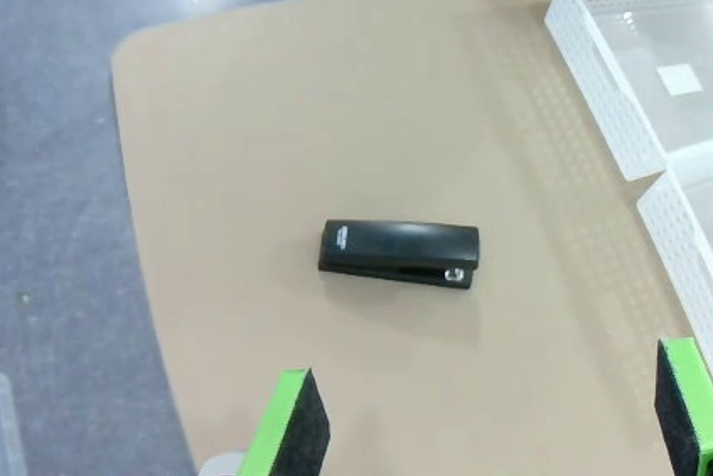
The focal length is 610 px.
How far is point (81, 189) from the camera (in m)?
1.301
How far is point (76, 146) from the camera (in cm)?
133.9
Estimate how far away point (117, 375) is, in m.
1.159
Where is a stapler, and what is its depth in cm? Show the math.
Position in the image: (400, 252)
Opposite edges: (321, 242), (479, 259)
Span in the image = √((479 - 321)² + (259 - 242)²) = 159 px
Real span ≈ 11.3 cm
Distance from the camera = focal length × real span / span in the image = 610 × 11.3 / 159 = 43.4 cm
